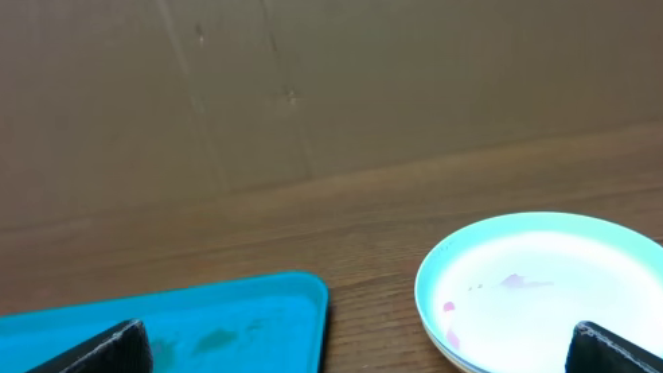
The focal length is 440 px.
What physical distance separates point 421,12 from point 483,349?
408mm

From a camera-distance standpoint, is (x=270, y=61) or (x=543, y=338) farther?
(x=270, y=61)

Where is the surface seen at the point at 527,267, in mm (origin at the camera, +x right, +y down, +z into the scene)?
(161, 66, 349)

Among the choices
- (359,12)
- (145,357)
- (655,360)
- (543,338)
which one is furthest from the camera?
(359,12)

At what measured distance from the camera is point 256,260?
1.603 feet

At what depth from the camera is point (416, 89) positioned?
0.58 meters

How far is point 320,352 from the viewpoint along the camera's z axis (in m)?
0.32

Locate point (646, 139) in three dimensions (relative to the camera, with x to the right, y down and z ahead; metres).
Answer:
(0.378, -0.057, 0.498)

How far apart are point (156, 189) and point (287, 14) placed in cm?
34.9

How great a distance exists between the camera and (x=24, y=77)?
0.66 meters

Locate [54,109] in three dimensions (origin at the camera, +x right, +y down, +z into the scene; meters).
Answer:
(-0.418, -0.116, 0.679)

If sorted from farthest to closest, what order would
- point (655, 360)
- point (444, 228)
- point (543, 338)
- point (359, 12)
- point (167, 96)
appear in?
point (167, 96) → point (359, 12) → point (444, 228) → point (543, 338) → point (655, 360)

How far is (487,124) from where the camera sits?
580mm

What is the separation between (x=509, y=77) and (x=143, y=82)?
1.659ft

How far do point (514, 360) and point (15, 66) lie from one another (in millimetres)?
753

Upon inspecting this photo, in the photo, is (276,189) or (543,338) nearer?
(543,338)

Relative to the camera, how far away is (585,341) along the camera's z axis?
0.280 feet

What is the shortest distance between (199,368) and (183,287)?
0.14m

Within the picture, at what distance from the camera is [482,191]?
0.49 meters

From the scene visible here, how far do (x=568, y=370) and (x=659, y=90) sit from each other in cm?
58.7

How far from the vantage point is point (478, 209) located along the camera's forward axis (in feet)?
1.51

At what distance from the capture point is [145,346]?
0.10 metres

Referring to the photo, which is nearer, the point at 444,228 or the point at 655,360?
the point at 655,360
